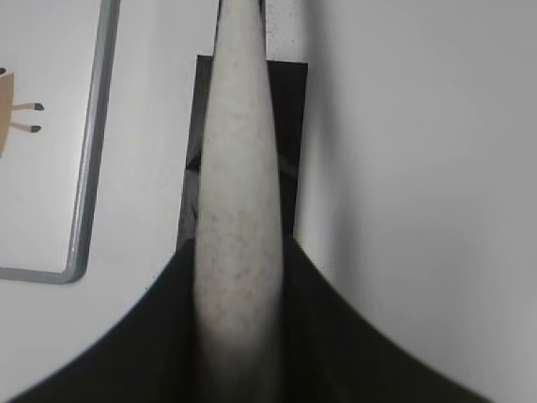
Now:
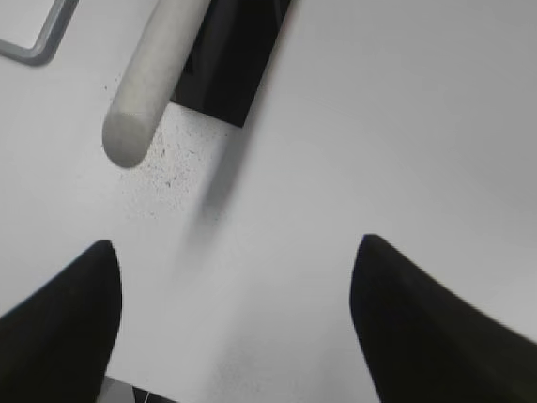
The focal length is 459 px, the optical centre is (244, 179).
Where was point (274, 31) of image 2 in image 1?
[292, 183]
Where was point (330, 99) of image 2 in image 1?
[369, 234]
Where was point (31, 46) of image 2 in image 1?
[64, 268]
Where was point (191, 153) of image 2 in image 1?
hidden
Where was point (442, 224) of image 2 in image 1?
[524, 337]
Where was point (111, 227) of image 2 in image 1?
out of view
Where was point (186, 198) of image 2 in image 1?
hidden
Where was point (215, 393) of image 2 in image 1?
out of view
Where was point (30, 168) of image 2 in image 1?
hidden
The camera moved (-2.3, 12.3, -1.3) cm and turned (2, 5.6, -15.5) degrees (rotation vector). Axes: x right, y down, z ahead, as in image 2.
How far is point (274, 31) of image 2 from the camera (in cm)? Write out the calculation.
Same point in image 1: (292, 183)
Lens distortion: small
Corrected for the turn = (292, 183) rotated by (-2, -5.6, 15.5) degrees = (243, 205)
Shift in y = 205 - 31 = 174 px
Pixels from centre = 205 - 179 = 26 px
Depth = (focal length * move down - pixels from centre * move ahead) / shift = (459 * 12.3 - 26 * (-1.3)) / 174 = (5645.7 - (-33.8)) / 174 = 5679.5 / 174 = 32.6 cm
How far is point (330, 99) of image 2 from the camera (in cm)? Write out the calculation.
Same point in image 1: (369, 234)
Lens distortion: small
Corrected for the turn = (369, 234) rotated by (-2, -5.6, 15.5) degrees = (302, 274)
Shift in y = 274 - 99 = 175 px
Pixels from centre = 274 - 179 = 95 px
Depth = (focal length * move down - pixels from centre * move ahead) / shift = (459 * 12.3 - 95 * (-1.3)) / 175 = (5645.7 - (-123.5)) / 175 = 5769.2 / 175 = 33.0 cm
